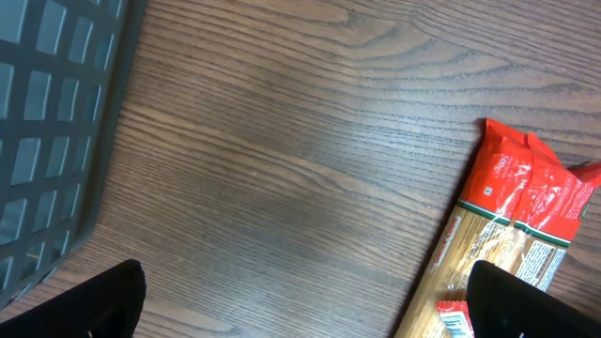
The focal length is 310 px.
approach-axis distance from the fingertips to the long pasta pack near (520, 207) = 113 millimetres.
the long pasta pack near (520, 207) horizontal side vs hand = Right.
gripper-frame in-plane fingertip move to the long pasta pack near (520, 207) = 158 millimetres right, then 48 millimetres down.
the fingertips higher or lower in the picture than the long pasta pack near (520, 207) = Lower.
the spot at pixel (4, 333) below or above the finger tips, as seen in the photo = Below.
